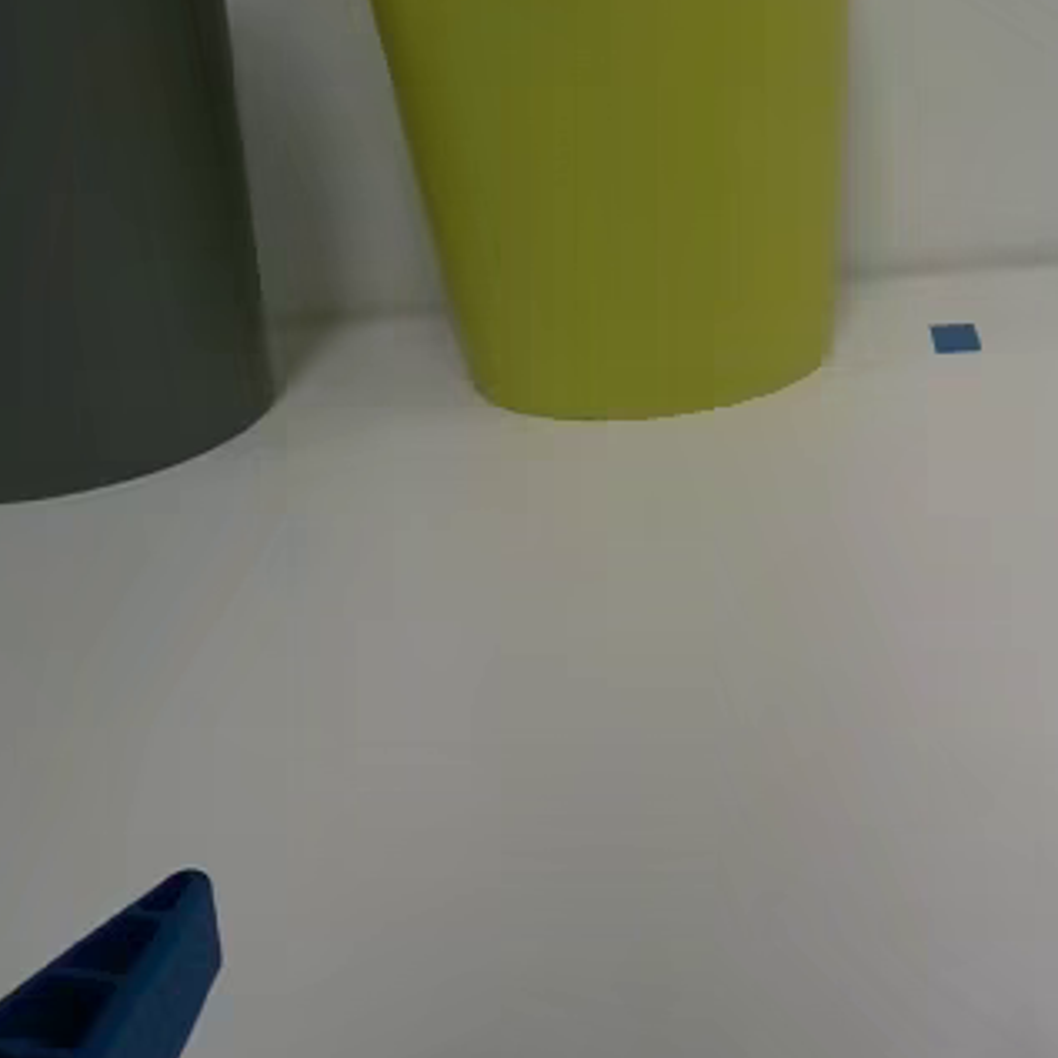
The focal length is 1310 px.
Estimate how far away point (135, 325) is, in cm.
48.4
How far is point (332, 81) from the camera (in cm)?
62.5
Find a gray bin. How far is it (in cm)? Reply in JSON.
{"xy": [41, 168], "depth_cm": 44.6}
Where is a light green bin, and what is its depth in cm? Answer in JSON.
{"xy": [612, 78], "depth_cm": 44.4}
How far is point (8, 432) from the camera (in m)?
0.476
